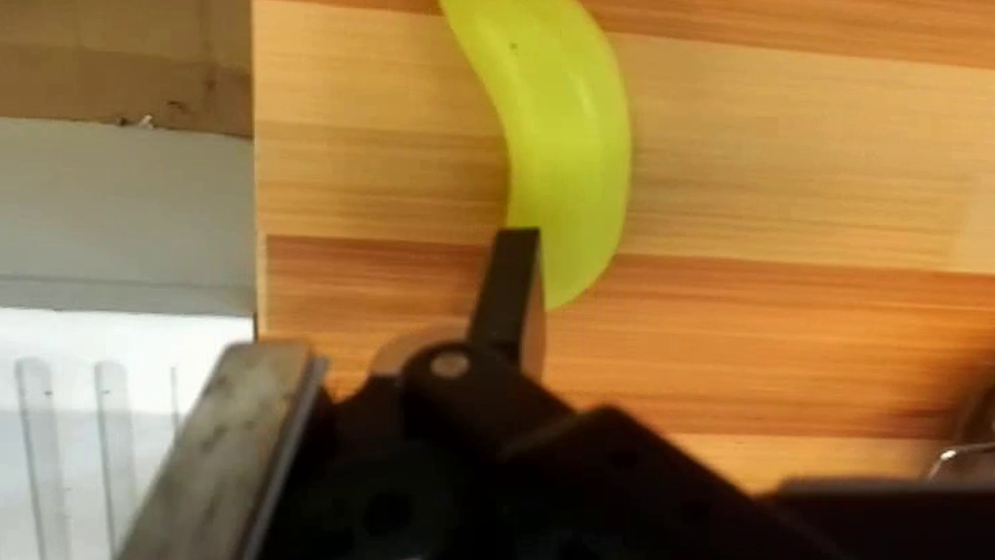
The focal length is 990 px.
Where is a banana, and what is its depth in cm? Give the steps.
Position in the image: (572, 129)
Opposite edges: (502, 133), (626, 96)
Size in pixels = sqrt((626 - 502)**2 + (133 - 96)**2) = 129 px
Real size ~ 2.9 cm
Distance = focal length * real size / size in pixels = 990 * 2.9 / 129 = 22.3 cm
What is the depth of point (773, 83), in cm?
24.4
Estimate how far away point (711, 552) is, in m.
0.079
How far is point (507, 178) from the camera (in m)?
0.247
